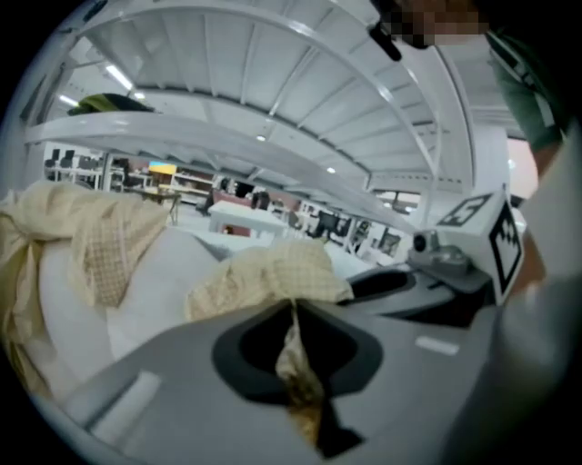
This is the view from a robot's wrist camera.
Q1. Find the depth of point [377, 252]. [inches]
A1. Approximately 153 inches.

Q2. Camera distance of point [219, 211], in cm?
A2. Its depth is about 87 centimeters.

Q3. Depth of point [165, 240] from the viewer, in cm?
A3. Maybe 14 centimeters.

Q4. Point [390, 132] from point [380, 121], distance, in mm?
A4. Roughly 88 millimeters in a straight line.

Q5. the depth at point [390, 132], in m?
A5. Somewhere near 0.50 meters.

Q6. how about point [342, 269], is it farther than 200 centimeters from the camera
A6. No

